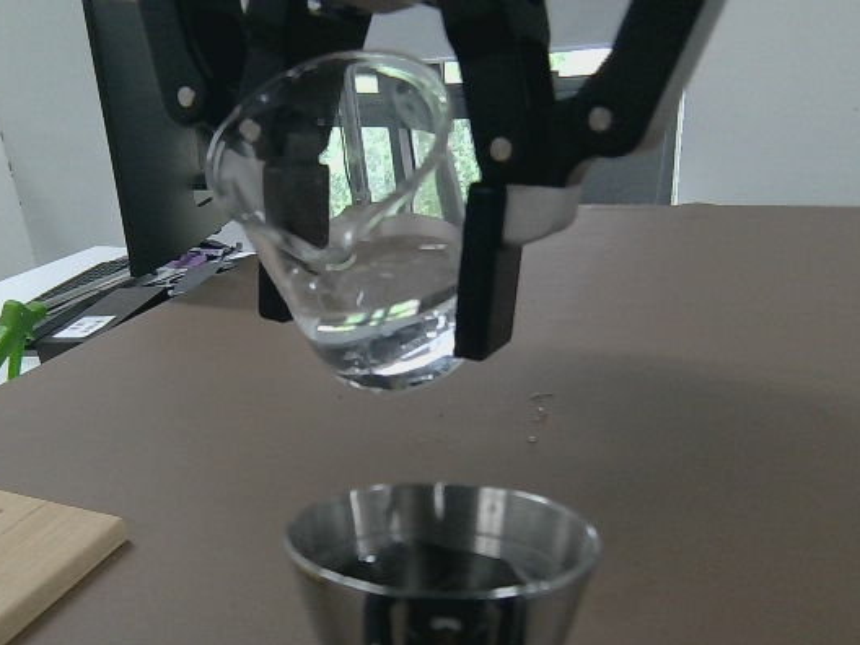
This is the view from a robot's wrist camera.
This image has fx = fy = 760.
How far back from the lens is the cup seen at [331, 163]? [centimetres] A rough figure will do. 15 cm
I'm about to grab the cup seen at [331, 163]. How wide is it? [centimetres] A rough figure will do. 4 cm
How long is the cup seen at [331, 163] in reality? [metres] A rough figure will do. 0.07 m
